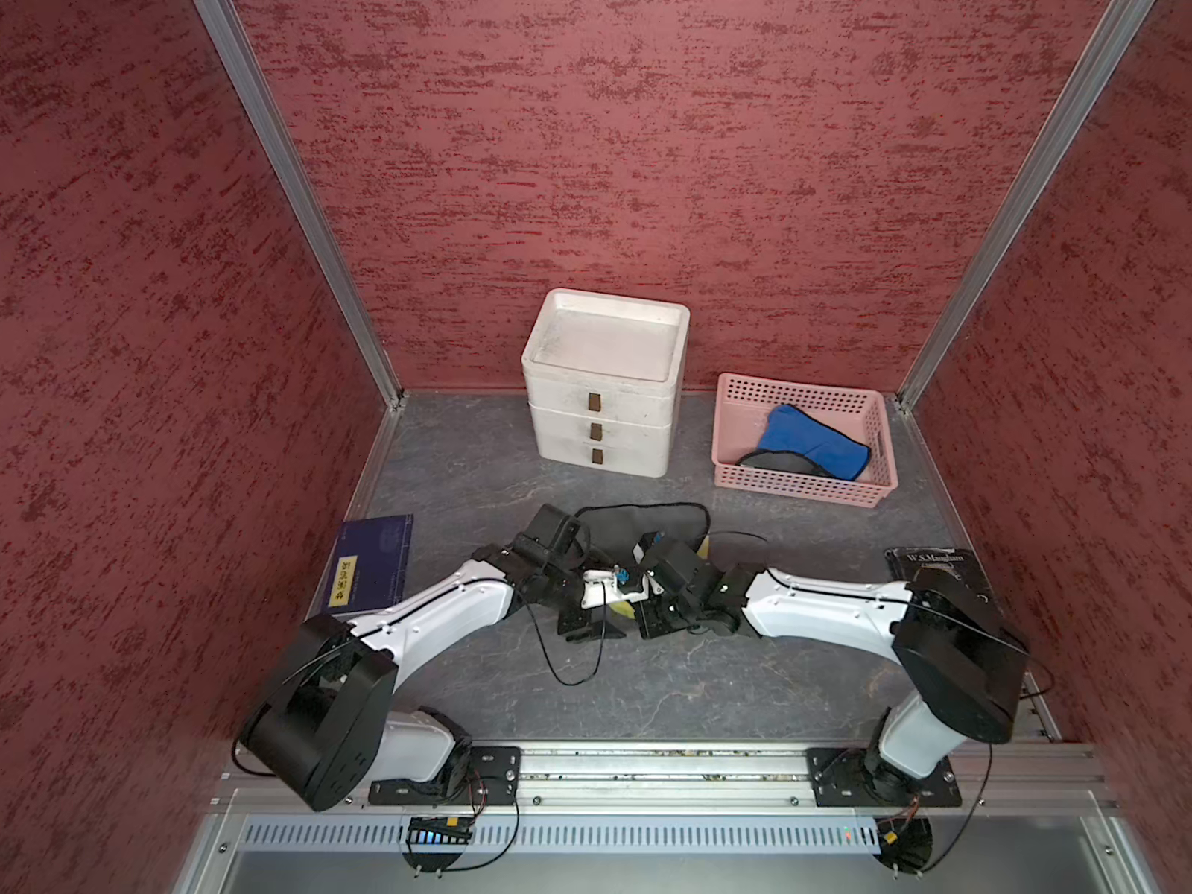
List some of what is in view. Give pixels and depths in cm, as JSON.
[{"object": "blue grey dishcloth", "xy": [793, 439], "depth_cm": 114.1}, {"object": "aluminium front rail", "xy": [556, 779], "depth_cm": 76.7}, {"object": "white three-drawer storage unit", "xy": [604, 371], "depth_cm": 92.7}]
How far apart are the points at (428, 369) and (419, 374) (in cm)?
3.5
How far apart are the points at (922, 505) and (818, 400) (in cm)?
29.2
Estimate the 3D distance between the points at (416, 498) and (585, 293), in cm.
51.6
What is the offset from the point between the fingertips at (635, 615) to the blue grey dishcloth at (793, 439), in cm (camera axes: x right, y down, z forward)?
33.7, -28.4, 27.5
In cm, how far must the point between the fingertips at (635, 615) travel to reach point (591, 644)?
8.9
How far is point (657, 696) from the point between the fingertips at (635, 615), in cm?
12.2
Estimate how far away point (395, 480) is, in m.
1.08
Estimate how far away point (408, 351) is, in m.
1.19
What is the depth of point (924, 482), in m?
1.09
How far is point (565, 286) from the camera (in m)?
1.04
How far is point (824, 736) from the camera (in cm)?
80.0
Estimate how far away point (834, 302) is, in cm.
108.3
